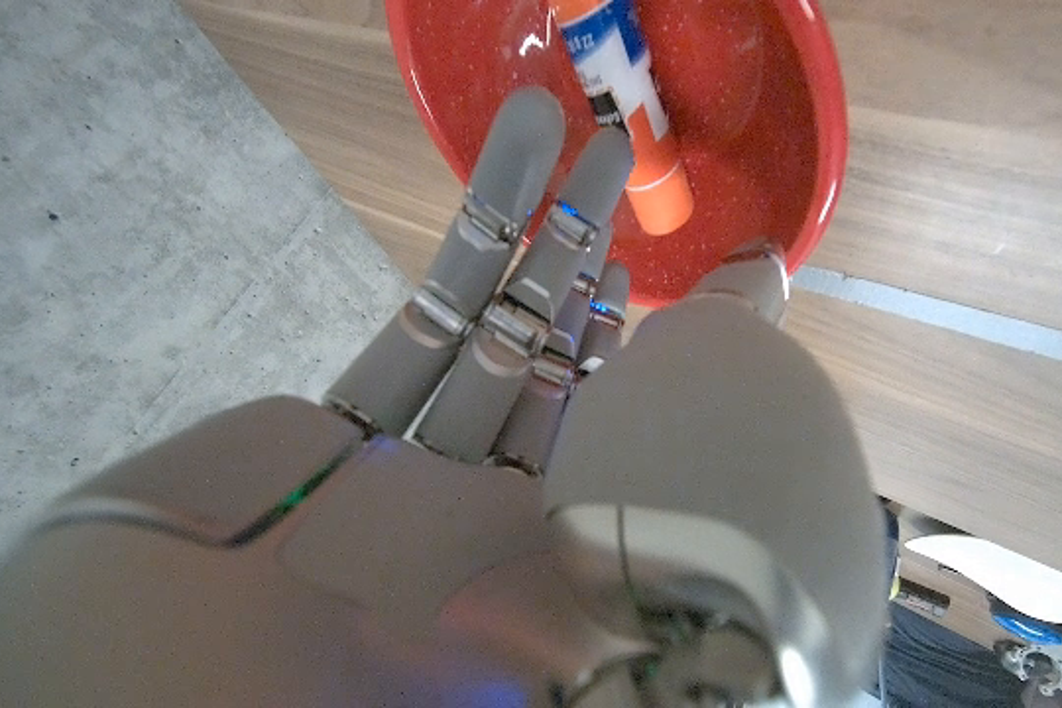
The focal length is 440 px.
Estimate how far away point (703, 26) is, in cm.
15.2
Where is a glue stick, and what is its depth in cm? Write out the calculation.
Location: (608, 52)
Endpoints: (597, 120), (659, 101)
Apparent size = √((659 - 597)² + (120 - 101)²) = 65 px
Actual size ≈ 2.4 cm
Distance from the camera = focal length · actual size / apparent size = 440 · 2.4 / 65 = 16.2 cm
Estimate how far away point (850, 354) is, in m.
0.26
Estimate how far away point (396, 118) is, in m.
0.29
